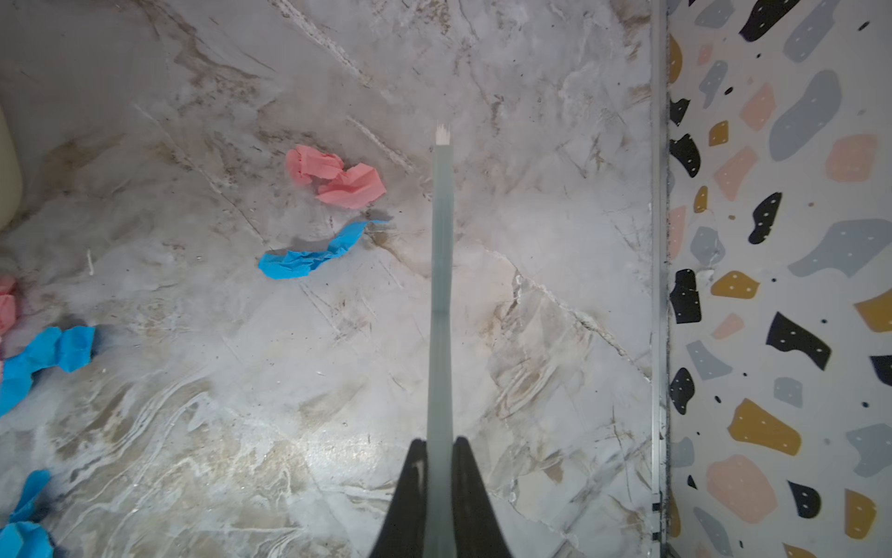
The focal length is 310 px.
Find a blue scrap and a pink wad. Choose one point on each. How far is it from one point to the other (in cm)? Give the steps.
Blue scrap: pixel (289, 266), depth ≈ 24.5 cm
Pink wad: pixel (354, 189), depth ≈ 25.1 cm
Difference across the image ≈ 7.6 cm
Depth difference = 25.1 - 24.5 = 0.6 cm
Straight-line distance = sqrt(difference across the image^2 + depth difference^2) = sqrt(7.6^2 + 0.6^2) = 7.6 cm
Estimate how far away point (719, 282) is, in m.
0.32
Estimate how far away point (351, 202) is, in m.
0.27
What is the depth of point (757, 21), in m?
0.29
